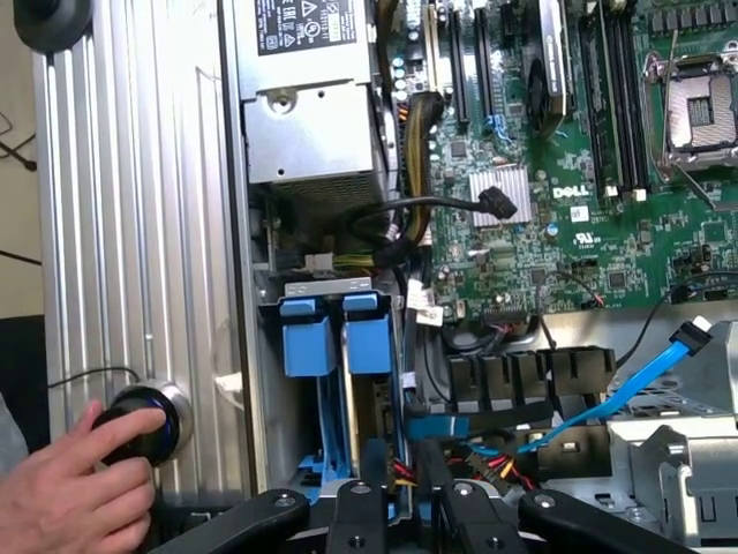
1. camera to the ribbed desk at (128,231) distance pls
Looks like 42.1 cm.
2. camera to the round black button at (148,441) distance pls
Looks like 35.8 cm.
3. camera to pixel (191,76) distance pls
Looks like 42.0 cm.
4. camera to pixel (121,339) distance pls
Looks like 41.6 cm.
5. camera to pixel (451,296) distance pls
Looks like 36.4 cm.
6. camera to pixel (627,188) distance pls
Looks like 34.0 cm.
